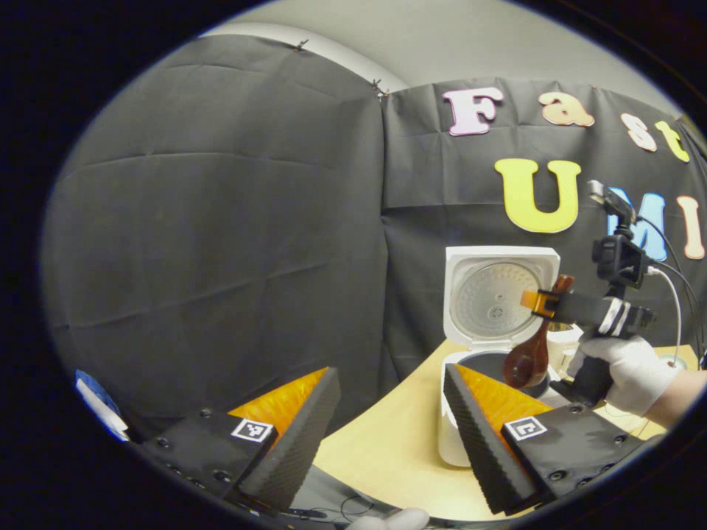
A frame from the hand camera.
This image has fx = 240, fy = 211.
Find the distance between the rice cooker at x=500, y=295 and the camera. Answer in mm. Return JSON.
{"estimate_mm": 435}
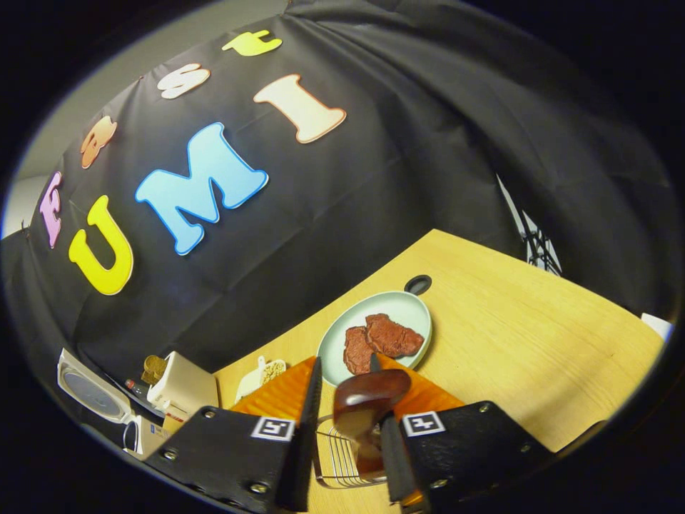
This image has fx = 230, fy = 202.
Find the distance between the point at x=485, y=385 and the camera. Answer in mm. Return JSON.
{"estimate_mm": 182}
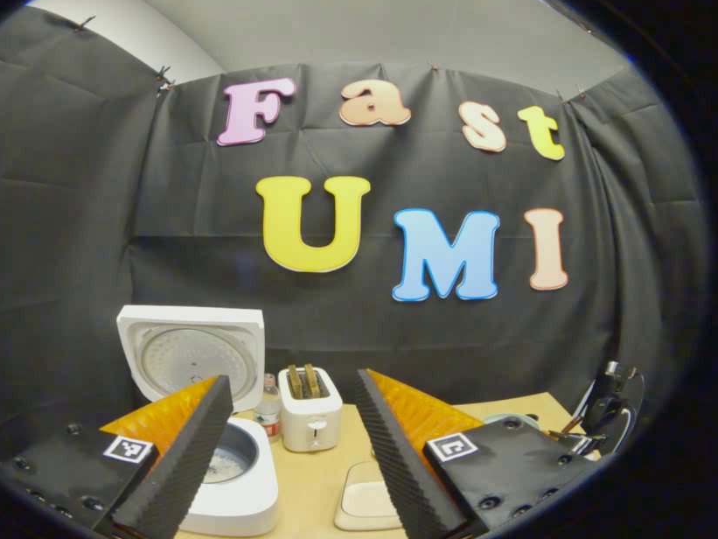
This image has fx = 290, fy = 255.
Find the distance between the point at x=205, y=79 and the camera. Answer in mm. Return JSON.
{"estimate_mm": 890}
